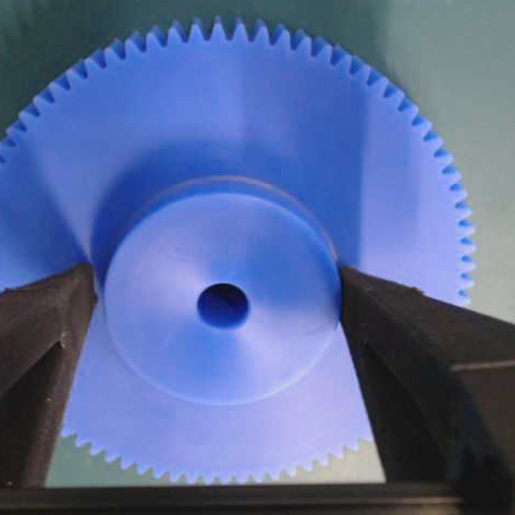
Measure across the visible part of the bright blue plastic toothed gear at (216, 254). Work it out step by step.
Actual size ≈ 12.4 cm
Opposite edges: (111, 461), (325, 41)
Apparent size = √((325 − 111)² + (461 − 41)²) = 471 px
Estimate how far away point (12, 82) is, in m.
0.165
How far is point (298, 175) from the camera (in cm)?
16.2
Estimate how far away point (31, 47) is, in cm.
16.2
